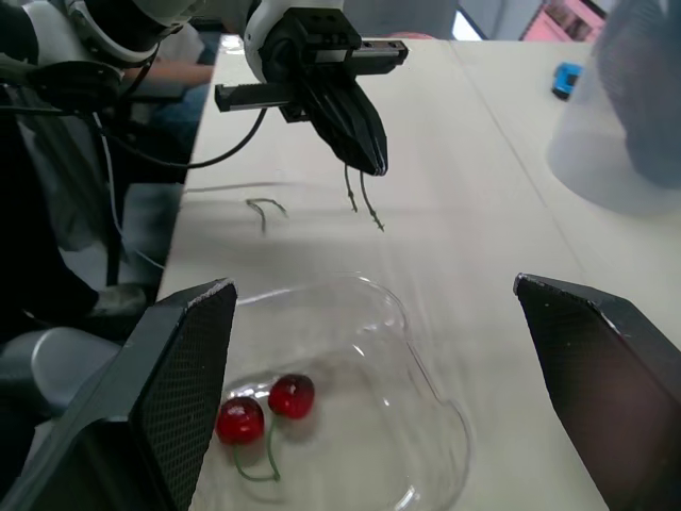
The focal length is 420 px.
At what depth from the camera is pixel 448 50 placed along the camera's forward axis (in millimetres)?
682

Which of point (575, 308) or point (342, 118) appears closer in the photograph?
point (575, 308)

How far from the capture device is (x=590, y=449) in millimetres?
74

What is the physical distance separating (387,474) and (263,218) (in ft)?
0.83

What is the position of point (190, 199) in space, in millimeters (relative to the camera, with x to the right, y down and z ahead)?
(-157, -59, 432)

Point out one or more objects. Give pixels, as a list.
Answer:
- bare stem (371,212)

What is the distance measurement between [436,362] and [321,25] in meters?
0.24

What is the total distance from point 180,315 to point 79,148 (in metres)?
0.99

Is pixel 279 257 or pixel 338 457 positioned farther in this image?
pixel 279 257

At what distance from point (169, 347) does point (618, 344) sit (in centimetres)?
7.2

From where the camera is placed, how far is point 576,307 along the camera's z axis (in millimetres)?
77

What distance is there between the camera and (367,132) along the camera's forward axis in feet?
0.73

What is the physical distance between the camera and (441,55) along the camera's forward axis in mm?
668

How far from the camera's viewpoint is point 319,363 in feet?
1.04

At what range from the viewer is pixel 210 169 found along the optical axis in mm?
462

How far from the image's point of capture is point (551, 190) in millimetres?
472

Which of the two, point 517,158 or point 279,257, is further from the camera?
point 517,158

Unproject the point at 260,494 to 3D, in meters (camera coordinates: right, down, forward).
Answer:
(-0.051, 0.149, 0.259)
